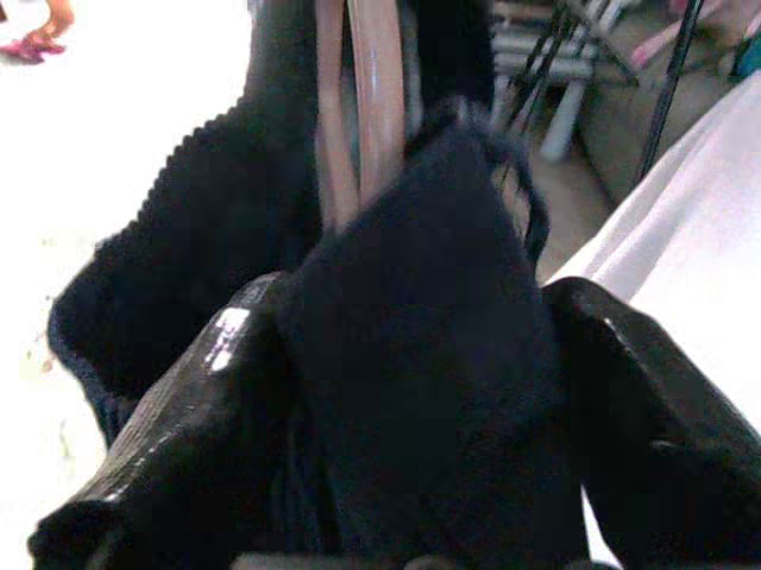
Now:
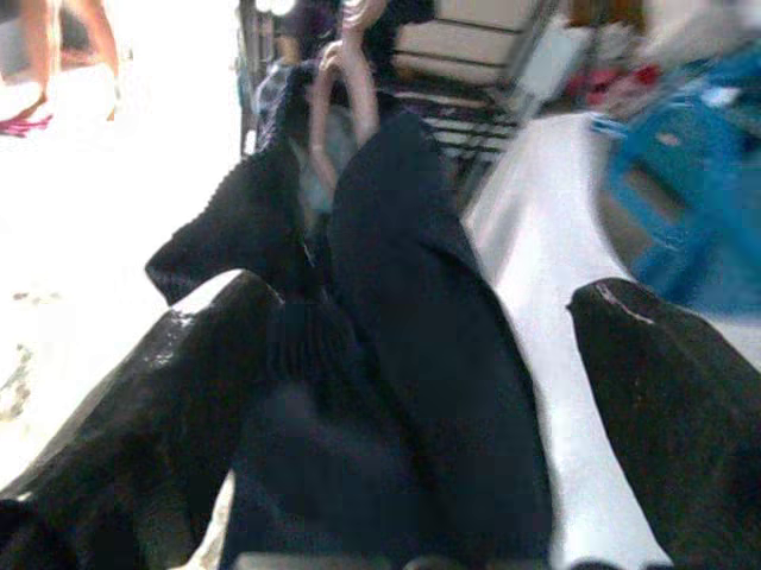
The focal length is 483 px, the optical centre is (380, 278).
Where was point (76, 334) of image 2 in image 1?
hidden
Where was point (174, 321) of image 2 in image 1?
on the gripper
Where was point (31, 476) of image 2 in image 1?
on the gripper
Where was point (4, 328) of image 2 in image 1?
[14, 278]
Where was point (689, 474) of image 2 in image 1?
on the gripper
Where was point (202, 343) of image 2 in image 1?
on the gripper
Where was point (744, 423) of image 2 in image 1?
on the gripper
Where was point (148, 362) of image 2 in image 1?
on the gripper
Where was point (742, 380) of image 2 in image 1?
on the gripper
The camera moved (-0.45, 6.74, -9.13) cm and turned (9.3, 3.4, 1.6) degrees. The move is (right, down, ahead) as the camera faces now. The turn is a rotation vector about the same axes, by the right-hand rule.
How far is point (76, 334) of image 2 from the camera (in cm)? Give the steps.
In image 1: hidden, so can't triangulate
Depth ≈ 98.2 cm
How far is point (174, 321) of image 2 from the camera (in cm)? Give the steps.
In image 1: it moves with the camera, so can't triangulate
Depth ≈ 7.2 cm
